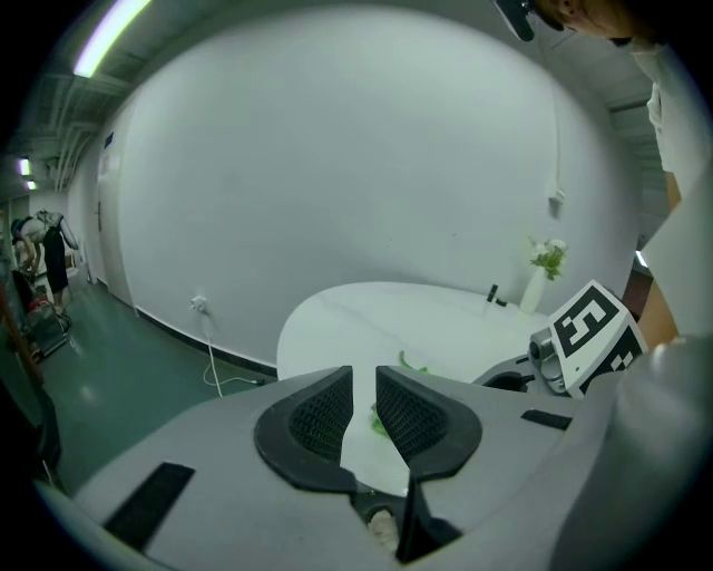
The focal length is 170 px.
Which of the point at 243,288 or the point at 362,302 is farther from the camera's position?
the point at 243,288

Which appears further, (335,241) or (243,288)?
(243,288)

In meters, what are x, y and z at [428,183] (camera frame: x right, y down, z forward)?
(0.245, -0.370, 0.533)

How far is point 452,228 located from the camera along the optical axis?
0.582m

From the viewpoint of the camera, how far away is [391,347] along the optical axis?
28.8 centimetres

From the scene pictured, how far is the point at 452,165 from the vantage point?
0.501 metres

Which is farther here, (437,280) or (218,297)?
(218,297)

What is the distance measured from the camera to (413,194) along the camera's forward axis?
0.552m

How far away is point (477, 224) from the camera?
0.569 meters

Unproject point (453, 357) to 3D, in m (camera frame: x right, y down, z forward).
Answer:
(0.174, 0.135, 0.278)

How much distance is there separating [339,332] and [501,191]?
80.0cm

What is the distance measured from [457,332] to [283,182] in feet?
2.455

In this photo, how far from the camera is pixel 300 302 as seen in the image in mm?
721

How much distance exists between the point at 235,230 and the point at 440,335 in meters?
0.846

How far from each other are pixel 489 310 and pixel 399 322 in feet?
1.288

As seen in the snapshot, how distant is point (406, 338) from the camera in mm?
316

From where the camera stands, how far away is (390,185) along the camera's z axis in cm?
54.5

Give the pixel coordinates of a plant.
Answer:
(546,269)
